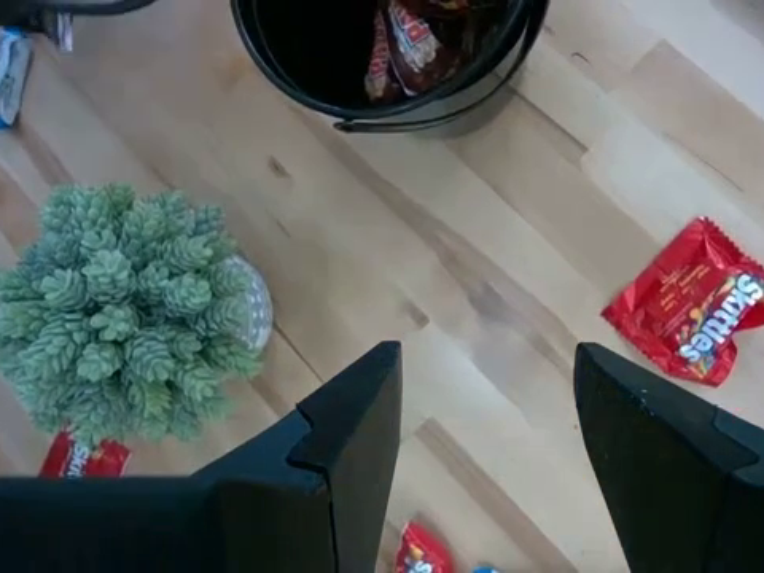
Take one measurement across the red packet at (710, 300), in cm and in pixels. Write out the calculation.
Physical size ≈ 7.6 cm
Opposite edges: (653, 360), (751, 259)
Size in the image = √((751 - 653)² + (360 - 259)²) = 141 px
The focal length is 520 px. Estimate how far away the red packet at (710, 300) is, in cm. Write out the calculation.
Depth = focal length · physical size / size in the image = 520 · 7.6 / 141 = 28.0 cm
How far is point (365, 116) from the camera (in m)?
0.223
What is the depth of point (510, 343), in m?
0.325
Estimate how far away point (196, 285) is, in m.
0.256
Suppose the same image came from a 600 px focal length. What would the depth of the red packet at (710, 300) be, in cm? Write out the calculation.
Depth = focal length · physical size / size in the image = 600 · 7.6 / 141 = 32.3 cm
